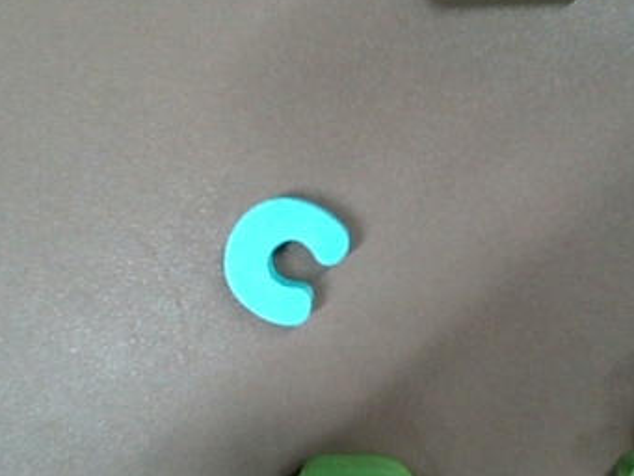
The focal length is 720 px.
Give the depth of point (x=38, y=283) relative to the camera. 15.8 centimeters
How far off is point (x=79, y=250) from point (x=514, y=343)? 9.3 centimeters
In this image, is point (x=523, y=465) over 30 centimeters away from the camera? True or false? false
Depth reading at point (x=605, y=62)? 14.3 centimeters
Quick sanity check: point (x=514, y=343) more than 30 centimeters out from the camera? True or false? false
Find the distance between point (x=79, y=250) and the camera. 15.6 centimeters
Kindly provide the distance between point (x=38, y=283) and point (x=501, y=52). 10.7 centimeters
